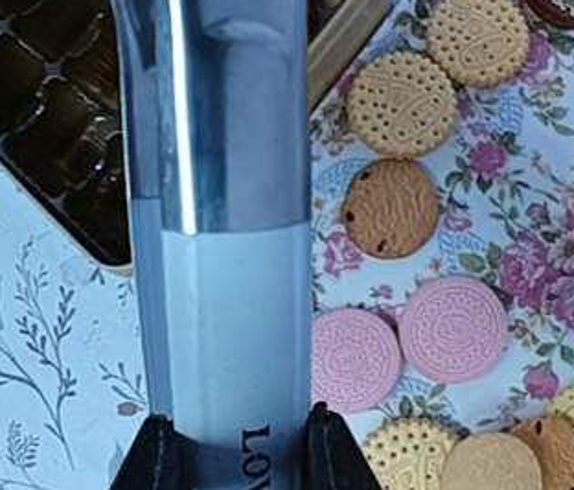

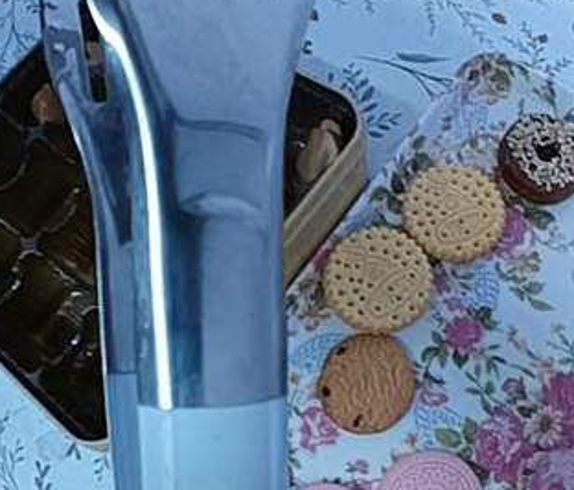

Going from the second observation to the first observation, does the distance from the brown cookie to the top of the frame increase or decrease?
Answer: decrease
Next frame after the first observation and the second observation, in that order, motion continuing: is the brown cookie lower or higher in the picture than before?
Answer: lower
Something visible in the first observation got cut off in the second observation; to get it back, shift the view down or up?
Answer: down
